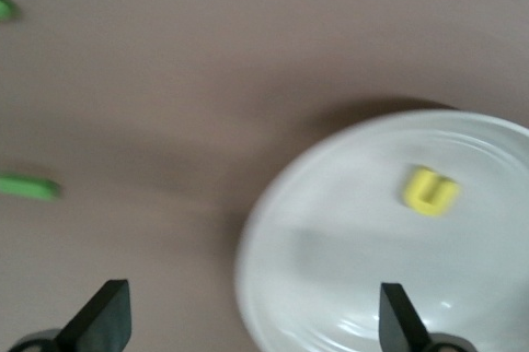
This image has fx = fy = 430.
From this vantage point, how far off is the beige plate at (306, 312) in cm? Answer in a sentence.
Judging by eye, the beige plate is 26.1 cm from the camera.
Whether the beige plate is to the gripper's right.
Yes
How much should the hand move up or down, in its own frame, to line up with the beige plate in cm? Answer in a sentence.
Measured in the wrist cam image, the beige plate's vertical distance from the end effector's aim line is 5.9 cm down.
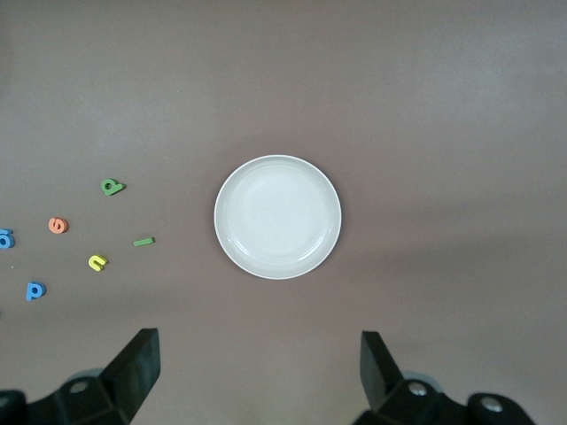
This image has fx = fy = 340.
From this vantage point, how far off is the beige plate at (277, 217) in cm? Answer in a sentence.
Judging by eye, the beige plate is 55.5 cm from the camera.
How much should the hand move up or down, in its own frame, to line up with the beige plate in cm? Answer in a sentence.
Measured in the wrist cam image, the beige plate's vertical distance from the end effector's aim line is 0.9 cm up.
